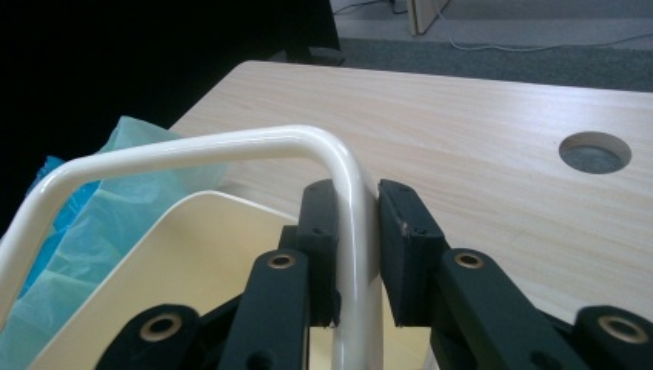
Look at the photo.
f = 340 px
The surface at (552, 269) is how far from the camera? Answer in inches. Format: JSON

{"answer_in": 9.5}

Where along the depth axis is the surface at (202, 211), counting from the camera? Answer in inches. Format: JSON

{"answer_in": 7.5}

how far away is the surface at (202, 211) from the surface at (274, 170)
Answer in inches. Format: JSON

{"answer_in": 8.4}

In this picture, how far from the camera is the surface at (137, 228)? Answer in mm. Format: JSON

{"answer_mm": 248}

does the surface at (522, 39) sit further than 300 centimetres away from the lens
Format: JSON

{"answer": false}

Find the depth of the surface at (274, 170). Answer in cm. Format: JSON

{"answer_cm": 40.1}

